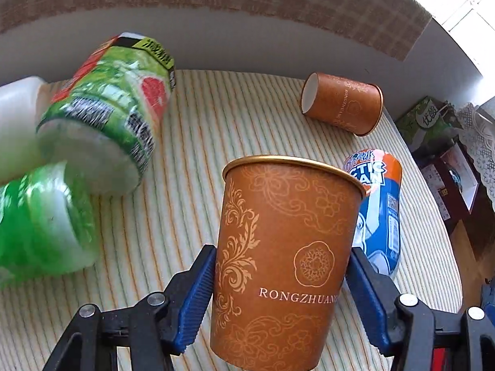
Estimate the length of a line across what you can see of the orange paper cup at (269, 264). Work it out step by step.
True span ~ 5.3 cm
Opposite edges: (216, 260), (346, 270)
Span in pixels = sqrt((346 - 216)**2 + (270 - 260)**2) = 130 px
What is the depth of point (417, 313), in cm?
6.3
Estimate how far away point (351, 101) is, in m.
0.260
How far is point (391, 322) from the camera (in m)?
0.065
